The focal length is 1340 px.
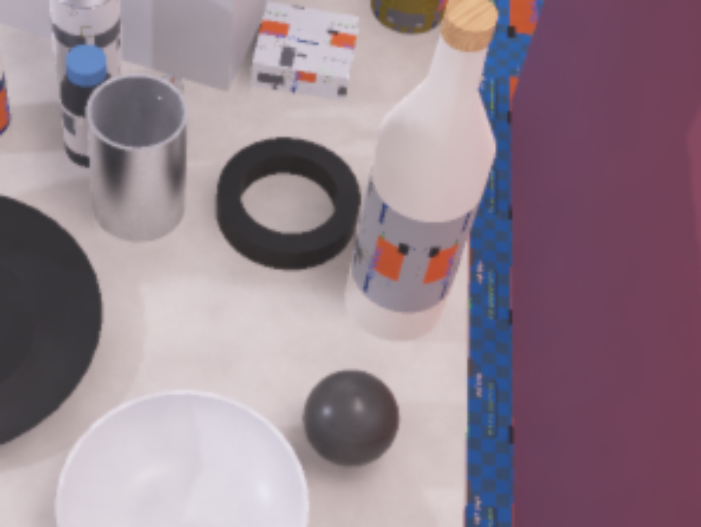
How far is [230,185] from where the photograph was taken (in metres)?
1.032

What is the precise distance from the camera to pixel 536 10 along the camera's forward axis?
8.079 feet

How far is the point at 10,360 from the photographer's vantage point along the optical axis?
945mm

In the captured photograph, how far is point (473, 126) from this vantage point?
0.831m

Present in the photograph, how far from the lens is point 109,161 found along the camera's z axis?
0.948 meters

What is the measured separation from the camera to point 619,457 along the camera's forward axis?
1393 mm

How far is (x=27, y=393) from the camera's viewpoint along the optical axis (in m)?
0.924
